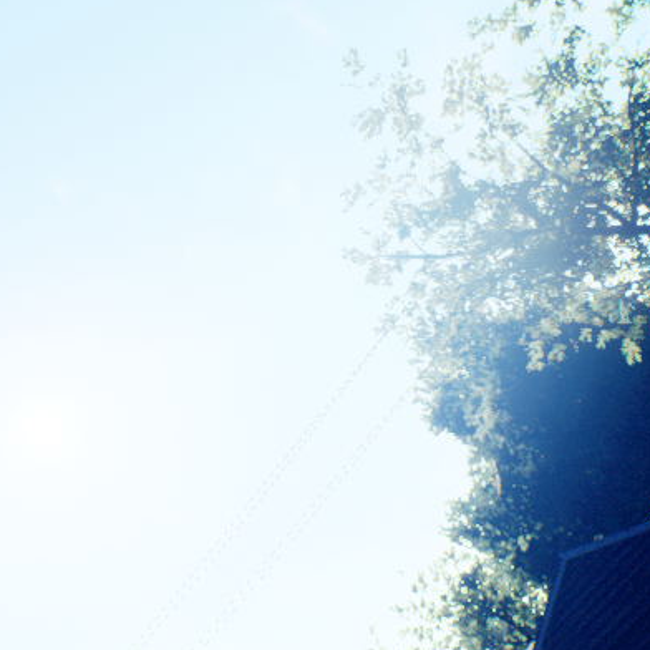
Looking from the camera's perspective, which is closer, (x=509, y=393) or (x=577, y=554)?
(x=577, y=554)

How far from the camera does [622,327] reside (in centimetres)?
4770

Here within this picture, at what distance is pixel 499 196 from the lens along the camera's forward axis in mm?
18993

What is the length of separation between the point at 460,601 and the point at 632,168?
59.1 meters

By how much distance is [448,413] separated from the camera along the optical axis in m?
47.4

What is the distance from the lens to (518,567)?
1921 inches

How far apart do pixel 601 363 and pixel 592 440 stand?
32.1ft

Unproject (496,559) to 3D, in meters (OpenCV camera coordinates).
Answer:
(13.90, 18.99, 46.97)

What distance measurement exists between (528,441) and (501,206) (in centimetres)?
2517

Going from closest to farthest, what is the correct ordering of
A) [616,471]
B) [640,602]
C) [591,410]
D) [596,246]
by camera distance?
[640,602]
[596,246]
[616,471]
[591,410]

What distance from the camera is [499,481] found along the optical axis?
39.8 m

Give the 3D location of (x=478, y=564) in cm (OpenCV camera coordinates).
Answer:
(1752, 2742, 6622)

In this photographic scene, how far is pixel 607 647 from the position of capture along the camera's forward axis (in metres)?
17.0

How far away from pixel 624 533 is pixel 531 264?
8504mm

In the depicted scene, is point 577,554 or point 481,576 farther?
point 481,576

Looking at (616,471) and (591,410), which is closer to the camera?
(616,471)

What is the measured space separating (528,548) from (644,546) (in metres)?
30.2

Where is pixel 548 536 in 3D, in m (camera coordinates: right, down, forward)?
(15.50, 14.60, 40.42)

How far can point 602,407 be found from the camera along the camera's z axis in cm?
4402

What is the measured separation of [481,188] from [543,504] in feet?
96.7

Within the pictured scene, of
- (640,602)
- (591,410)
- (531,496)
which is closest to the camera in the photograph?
(640,602)

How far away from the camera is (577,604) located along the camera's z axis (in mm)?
17659

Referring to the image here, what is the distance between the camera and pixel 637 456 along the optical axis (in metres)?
37.0
